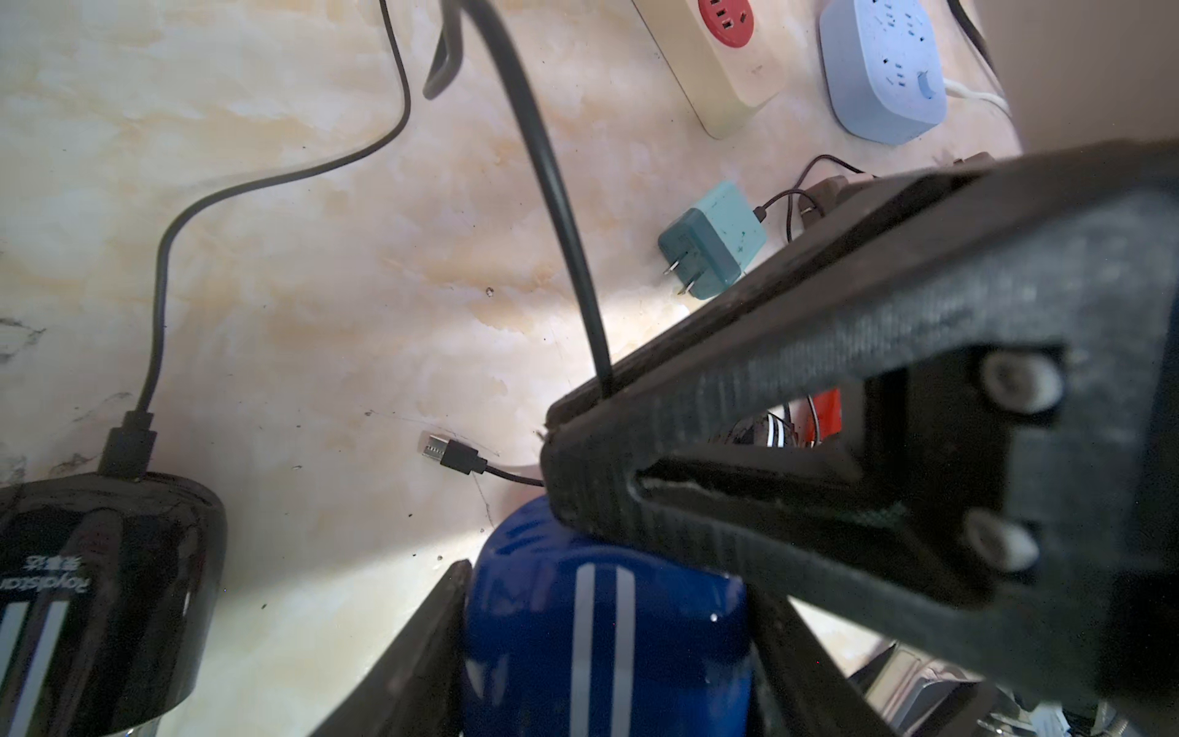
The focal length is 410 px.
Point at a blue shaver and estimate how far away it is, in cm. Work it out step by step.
Position in the image: (605, 639)
Edges: (464, 616), (747, 616)
Size in pixels = 747 - 464 = 283 px
True size ~ 4.9 cm
Depth = focal length * true size / size in pixels = 410 * 4.9 / 283 = 7.1 cm
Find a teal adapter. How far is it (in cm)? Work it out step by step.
Position in the image: (714, 239)
Edges: (676, 276), (752, 210)
Size in pixels = sqrt((752 - 676)**2 + (276 - 210)**2) = 101 px
True size ~ 5.1 cm
Depth = focal length * true size / size in pixels = 410 * 5.1 / 101 = 20.7 cm
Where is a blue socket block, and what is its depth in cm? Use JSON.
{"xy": [883, 63], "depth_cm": 28.2}
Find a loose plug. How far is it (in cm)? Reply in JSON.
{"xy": [446, 449], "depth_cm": 16.3}
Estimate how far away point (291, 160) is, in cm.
15.7
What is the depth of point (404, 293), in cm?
16.7
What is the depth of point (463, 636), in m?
0.073
